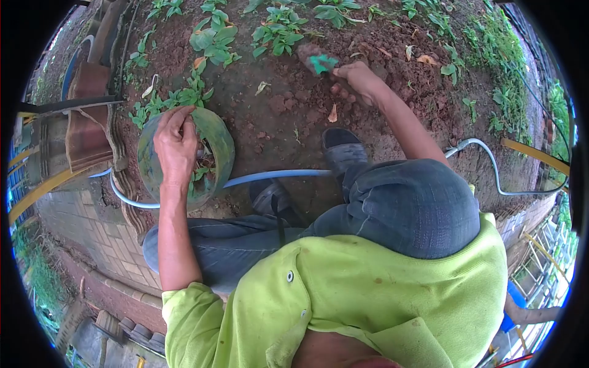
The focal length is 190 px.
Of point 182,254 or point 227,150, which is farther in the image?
point 227,150

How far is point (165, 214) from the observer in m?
0.234

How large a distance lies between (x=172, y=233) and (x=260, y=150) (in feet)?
1.019

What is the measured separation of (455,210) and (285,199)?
16.83 inches

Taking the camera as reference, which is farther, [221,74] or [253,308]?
[221,74]

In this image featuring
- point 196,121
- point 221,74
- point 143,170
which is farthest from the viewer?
point 221,74

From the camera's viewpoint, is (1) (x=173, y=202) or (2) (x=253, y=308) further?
(1) (x=173, y=202)

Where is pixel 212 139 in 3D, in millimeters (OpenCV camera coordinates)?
(-161, -94, 323)

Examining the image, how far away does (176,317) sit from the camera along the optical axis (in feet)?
0.581

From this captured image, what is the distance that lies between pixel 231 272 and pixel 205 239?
0.081 m

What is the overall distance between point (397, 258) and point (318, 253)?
92 mm

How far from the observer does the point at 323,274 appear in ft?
0.551

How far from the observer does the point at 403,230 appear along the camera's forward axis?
11.6 centimetres

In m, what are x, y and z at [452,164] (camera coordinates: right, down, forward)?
(0.568, -0.091, 0.509)

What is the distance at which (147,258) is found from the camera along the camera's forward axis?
0.843 ft

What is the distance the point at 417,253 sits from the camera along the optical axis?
0.348 ft

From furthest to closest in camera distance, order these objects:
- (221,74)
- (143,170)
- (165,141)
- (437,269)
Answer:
1. (221,74)
2. (143,170)
3. (165,141)
4. (437,269)

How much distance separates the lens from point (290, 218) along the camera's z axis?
1.660 feet

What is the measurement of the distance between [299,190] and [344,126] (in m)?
0.216

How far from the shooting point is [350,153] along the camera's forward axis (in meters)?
0.445

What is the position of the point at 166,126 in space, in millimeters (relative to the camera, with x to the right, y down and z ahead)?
(-189, -90, 212)

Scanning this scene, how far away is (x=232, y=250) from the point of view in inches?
12.80

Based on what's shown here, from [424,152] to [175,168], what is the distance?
15.55 inches
